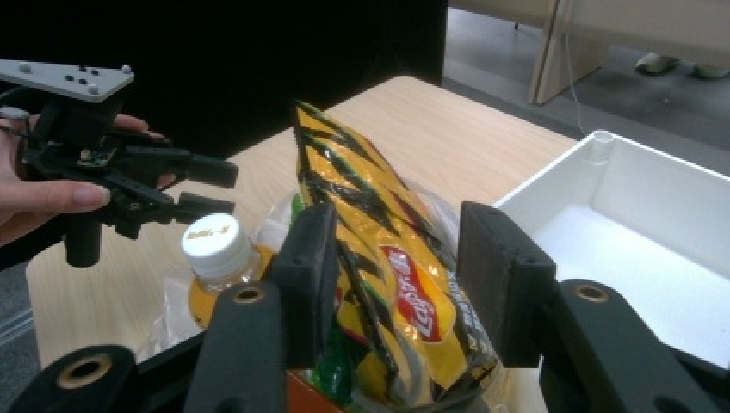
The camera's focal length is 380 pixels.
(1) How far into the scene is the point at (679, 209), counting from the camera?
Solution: 0.322 m
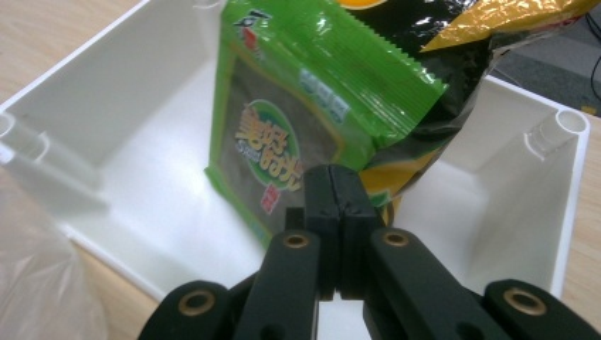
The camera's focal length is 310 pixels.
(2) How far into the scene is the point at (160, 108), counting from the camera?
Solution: 0.267 m
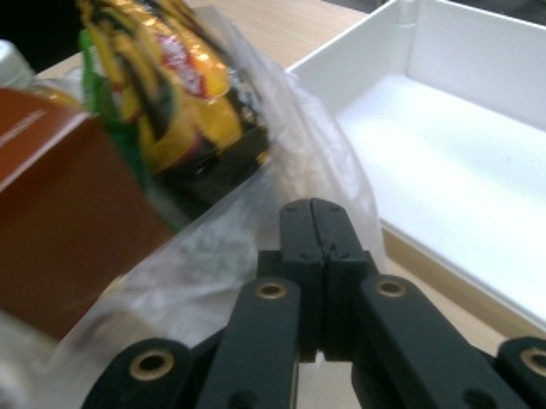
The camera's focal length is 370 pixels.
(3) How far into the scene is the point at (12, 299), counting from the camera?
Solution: 0.104 m
